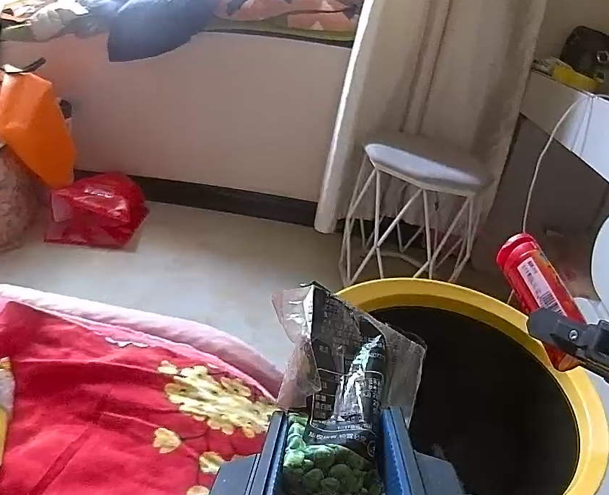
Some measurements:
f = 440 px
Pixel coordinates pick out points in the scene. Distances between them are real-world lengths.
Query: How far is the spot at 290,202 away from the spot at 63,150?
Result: 82.0 cm
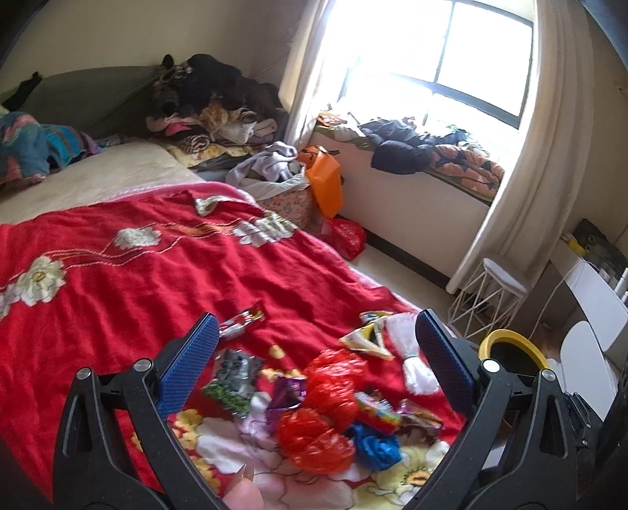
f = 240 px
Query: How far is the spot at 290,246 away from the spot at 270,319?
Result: 21.2 cm
